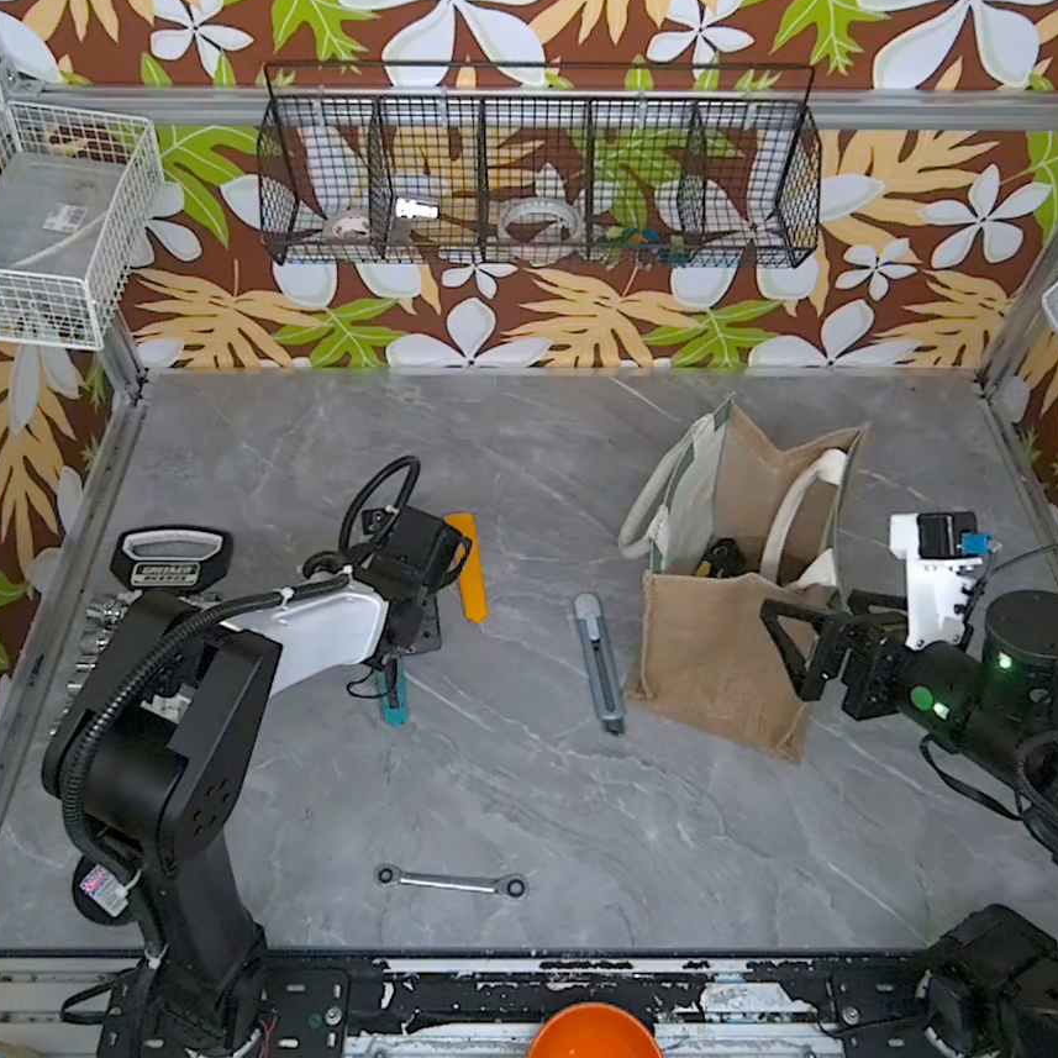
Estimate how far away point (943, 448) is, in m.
1.15
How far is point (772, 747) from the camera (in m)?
0.89
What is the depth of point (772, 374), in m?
1.24
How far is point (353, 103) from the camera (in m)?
0.92
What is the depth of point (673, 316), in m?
1.19
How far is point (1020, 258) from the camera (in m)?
1.13
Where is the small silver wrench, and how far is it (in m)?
(509, 885), 0.821 m
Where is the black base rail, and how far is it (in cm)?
(854, 1011), 75.5 cm
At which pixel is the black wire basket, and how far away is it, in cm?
(606, 166), 98.2 cm
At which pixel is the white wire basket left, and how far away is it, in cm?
(20, 221), 86.1 cm
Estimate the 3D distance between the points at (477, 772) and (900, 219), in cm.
79.9
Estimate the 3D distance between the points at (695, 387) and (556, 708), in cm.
50.0
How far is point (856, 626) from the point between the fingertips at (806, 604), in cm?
9.9
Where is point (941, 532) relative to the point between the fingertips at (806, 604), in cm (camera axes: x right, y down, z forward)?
5.2, -6.3, -11.1
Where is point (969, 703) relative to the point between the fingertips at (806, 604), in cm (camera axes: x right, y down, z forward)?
6.2, 4.3, -12.7
